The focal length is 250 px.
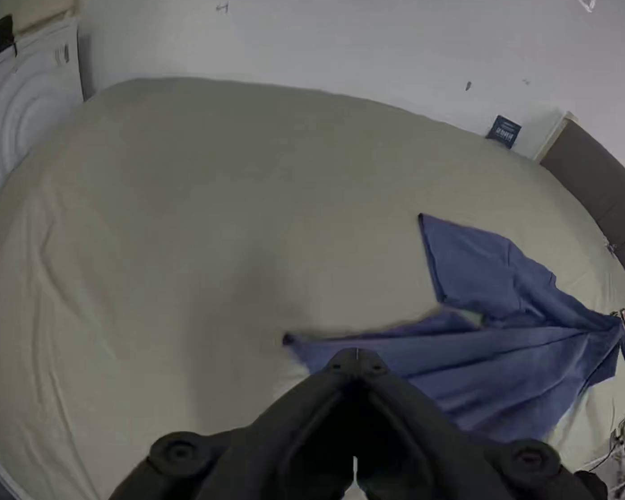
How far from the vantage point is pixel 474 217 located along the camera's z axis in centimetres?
42.9

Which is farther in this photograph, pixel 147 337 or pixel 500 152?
pixel 500 152

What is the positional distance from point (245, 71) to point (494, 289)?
38.07 inches

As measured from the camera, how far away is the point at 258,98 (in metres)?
0.616

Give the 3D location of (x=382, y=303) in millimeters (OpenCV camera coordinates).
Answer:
(80, 63, 283)

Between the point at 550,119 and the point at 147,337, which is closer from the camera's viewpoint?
the point at 147,337

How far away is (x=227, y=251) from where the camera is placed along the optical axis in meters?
0.293

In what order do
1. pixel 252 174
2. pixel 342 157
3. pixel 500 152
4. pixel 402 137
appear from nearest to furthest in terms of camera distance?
pixel 252 174
pixel 342 157
pixel 402 137
pixel 500 152

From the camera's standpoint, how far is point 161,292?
0.809 ft

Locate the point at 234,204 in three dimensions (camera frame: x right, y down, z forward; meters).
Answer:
(-0.109, -0.062, 0.342)

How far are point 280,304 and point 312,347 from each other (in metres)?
0.057

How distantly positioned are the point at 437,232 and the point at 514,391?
26.0cm

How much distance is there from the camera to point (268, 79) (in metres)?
0.771

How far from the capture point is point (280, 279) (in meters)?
0.282

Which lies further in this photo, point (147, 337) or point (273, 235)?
point (273, 235)

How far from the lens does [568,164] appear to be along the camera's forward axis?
0.696 metres

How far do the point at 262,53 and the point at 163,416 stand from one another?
3.159 ft

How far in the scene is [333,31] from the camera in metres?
0.636

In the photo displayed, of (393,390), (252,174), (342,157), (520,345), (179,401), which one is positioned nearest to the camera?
(393,390)

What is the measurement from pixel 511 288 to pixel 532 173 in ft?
2.520

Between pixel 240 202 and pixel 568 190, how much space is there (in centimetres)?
128.4

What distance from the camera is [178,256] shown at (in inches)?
10.89

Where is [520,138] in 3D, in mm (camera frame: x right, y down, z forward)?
(1005, -565, 881)
